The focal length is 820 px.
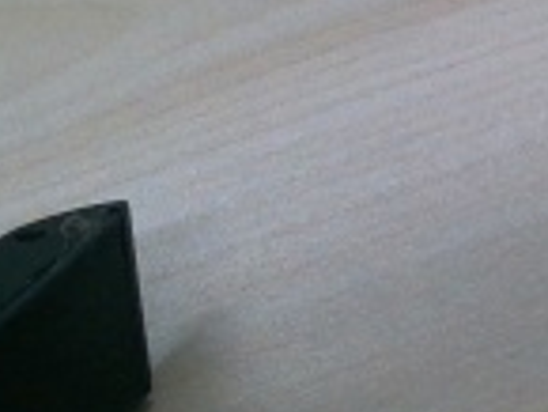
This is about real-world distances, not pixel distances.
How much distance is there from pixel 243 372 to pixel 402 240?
1.01 inches

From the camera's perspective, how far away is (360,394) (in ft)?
0.33

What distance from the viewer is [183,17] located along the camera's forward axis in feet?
0.43

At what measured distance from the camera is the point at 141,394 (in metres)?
0.10

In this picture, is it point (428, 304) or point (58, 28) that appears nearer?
point (428, 304)

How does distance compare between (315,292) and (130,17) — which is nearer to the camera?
(315,292)

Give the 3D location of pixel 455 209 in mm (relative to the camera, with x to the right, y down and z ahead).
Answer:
(24, 1, 107)

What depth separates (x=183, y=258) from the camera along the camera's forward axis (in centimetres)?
11.2

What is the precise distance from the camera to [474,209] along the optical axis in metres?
0.11

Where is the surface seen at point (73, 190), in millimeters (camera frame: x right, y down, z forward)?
(-26, -2, 120)

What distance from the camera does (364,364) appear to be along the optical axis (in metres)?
0.10

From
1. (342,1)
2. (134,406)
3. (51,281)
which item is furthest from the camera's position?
(342,1)

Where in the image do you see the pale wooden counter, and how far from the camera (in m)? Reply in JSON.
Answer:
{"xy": [421, 24], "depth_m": 0.121}

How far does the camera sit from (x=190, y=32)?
12.9cm

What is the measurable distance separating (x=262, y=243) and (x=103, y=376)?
33 millimetres

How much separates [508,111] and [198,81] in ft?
0.15

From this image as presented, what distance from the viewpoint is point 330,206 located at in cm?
11.1
